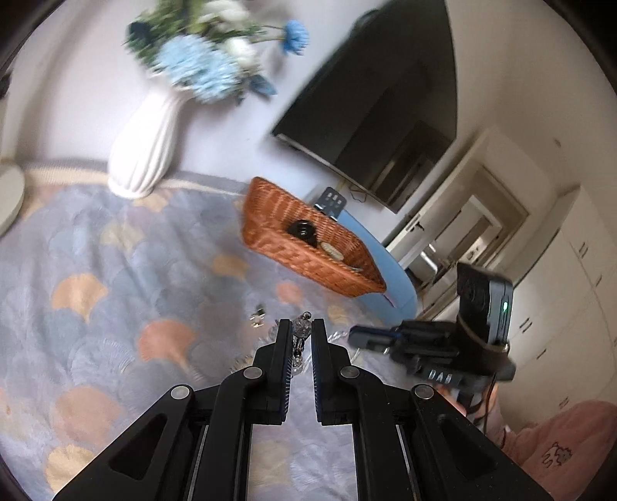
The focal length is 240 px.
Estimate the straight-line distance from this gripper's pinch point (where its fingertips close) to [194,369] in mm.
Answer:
113

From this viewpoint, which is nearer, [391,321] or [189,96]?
[189,96]

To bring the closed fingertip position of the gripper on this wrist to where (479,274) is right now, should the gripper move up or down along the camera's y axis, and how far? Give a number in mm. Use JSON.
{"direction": "up", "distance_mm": 25}

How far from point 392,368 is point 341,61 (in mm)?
521

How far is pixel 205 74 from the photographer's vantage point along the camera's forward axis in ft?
0.583

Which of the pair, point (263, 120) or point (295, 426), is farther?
point (263, 120)

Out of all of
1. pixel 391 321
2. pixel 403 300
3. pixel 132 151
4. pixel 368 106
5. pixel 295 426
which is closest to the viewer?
pixel 295 426

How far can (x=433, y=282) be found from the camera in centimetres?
444.1

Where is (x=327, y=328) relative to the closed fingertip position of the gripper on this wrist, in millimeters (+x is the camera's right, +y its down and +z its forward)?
(35, 58, 201)

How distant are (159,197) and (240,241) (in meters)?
0.146

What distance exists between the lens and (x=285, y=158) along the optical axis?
54.0cm

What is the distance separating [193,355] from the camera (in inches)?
7.08

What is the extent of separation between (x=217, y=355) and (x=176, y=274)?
0.100 m

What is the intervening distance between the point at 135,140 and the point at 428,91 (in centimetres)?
70.0

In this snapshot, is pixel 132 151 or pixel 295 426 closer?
pixel 295 426

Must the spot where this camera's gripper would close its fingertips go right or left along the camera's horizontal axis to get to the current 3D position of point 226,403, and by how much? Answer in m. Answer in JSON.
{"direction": "left", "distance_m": 0.024}

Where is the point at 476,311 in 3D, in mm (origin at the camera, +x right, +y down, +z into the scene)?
(163, 46, 178)

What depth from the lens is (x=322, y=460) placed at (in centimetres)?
16.6

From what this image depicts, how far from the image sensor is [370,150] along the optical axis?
21.19 inches

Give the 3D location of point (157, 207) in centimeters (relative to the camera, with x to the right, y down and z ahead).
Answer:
(-20.4, -7.9, 28.2)

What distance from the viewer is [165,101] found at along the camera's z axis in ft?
0.631

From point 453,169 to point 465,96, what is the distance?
82.9cm

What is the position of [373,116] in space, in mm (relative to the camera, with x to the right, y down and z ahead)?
(155, -325, 440)

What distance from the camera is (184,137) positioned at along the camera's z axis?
1.091 feet

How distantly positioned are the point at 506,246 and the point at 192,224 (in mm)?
3273

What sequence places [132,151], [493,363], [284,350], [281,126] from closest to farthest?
[284,350], [493,363], [132,151], [281,126]

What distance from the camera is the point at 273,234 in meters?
0.321
